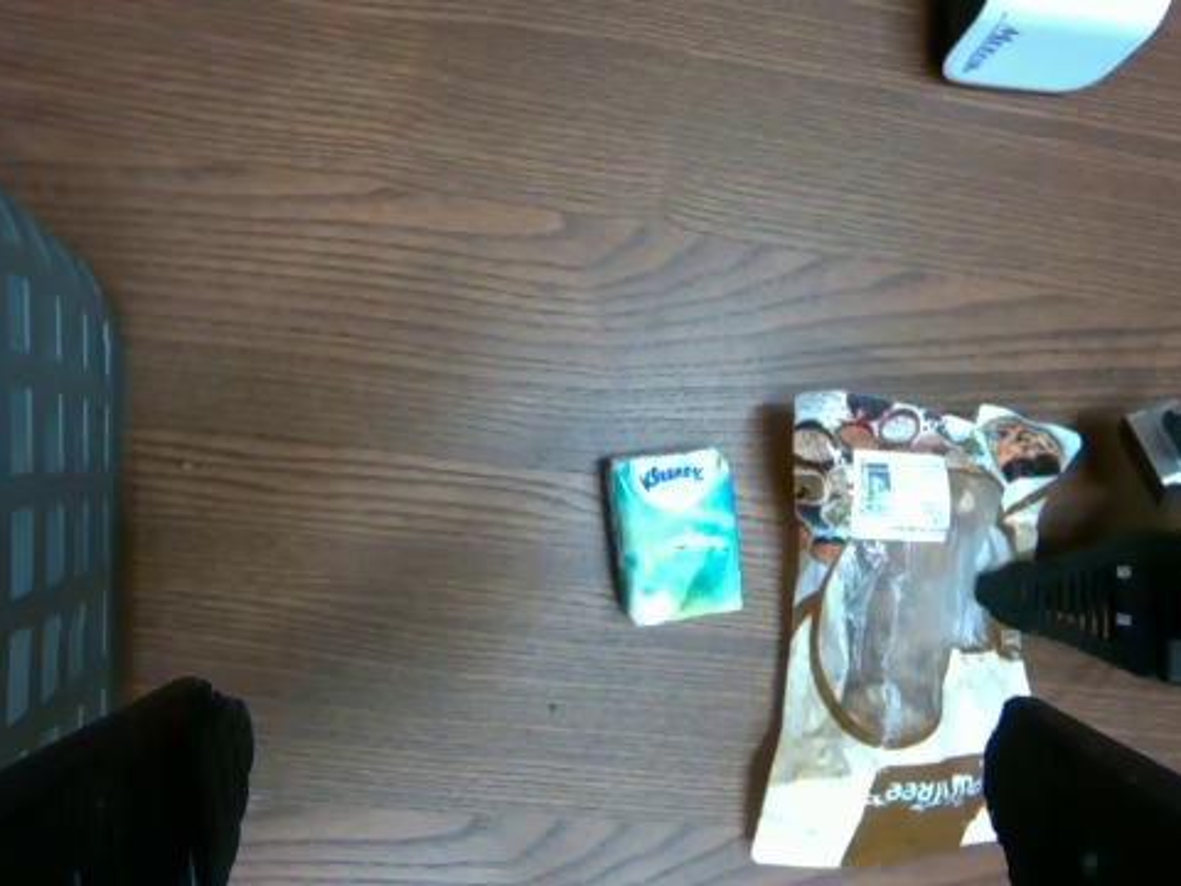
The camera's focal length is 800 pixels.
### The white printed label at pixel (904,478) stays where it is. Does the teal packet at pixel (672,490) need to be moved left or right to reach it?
right

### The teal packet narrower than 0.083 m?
Yes.

